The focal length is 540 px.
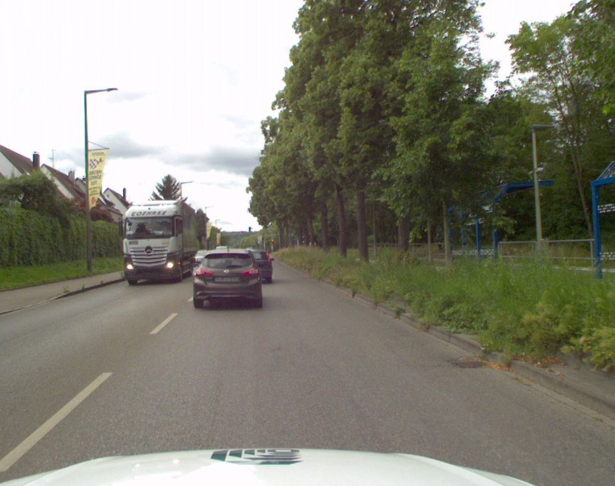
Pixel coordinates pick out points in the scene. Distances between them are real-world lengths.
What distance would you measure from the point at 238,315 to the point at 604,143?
2402cm

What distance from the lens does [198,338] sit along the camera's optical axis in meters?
9.04

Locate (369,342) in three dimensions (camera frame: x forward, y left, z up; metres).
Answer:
(8.73, -0.93, -1.56)

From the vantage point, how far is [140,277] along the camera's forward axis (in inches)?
958

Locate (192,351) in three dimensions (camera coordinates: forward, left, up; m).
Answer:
(7.87, 1.75, -1.59)

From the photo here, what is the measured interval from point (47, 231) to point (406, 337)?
2547 centimetres

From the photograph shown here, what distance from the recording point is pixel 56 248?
29797mm

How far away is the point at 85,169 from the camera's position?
31092 millimetres

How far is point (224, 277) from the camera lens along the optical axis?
42.9 ft

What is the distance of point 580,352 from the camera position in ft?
21.0

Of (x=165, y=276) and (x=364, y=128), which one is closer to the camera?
(x=364, y=128)

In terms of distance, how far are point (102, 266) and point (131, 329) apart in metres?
27.1

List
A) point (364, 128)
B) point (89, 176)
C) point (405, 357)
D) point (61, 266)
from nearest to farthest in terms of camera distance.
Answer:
point (405, 357), point (364, 128), point (61, 266), point (89, 176)

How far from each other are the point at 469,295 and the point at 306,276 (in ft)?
63.3

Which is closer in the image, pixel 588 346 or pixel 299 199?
pixel 588 346

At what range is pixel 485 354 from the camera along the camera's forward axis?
767 cm

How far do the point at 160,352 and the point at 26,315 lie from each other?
24.9ft

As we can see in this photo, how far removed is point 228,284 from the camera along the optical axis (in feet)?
42.7

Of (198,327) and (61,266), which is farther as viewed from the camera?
(61,266)

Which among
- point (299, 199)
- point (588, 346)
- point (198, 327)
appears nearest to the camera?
point (588, 346)

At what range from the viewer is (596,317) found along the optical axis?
625cm

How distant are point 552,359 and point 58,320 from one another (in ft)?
32.7

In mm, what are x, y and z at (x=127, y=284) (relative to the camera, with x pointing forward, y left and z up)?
(24979, 8715, -1949)
